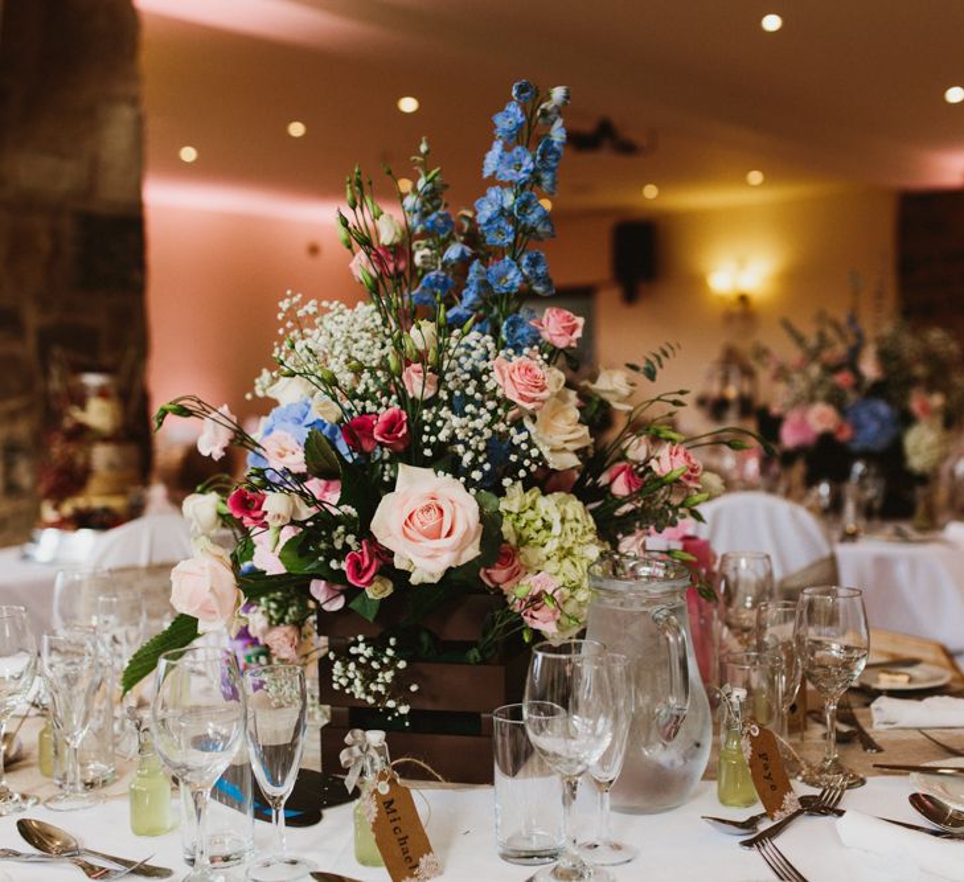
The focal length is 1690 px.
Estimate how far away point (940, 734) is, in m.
1.950
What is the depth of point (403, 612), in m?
1.788
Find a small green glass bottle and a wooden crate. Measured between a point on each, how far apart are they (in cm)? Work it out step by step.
Small green glass bottle: pixel (364, 787), depth ≈ 157.5 cm
Wooden crate: pixel (435, 698), depth ≈ 178.9 cm
Difference across the image ≈ 7.8 cm
Depth difference = 178.9 − 157.5 = 21.4 cm
Straight-line distance = √(difference across the image² + depth difference²) = √(7.8² + 21.4²) = 22.8 cm
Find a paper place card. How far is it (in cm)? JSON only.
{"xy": [768, 771], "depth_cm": 168.7}
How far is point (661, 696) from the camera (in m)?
1.673
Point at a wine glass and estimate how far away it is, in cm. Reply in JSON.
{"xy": [611, 766], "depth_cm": 156.0}
